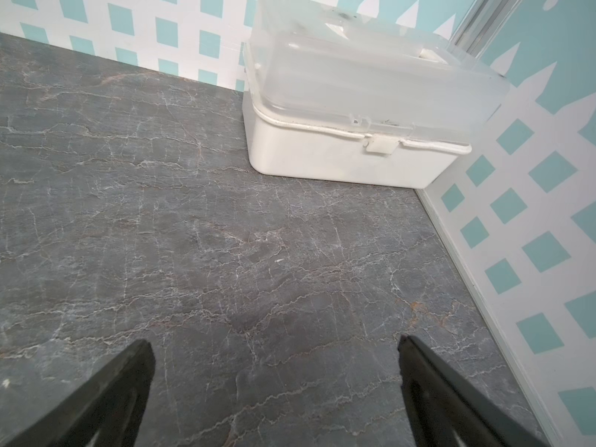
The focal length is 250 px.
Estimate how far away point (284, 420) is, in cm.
15.1
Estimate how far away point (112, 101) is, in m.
0.30
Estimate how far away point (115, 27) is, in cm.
35.9
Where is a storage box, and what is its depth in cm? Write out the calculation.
Pixel: (369, 101)
Opposite edges: (247, 83), (497, 106)
Size in pixels = √((497 - 247)² + (106 - 83)²) = 251 px
Actual size ≈ 25.4 cm
Depth = focal length × actual size / size in pixels = 250 × 25.4 / 251 = 25.3 cm
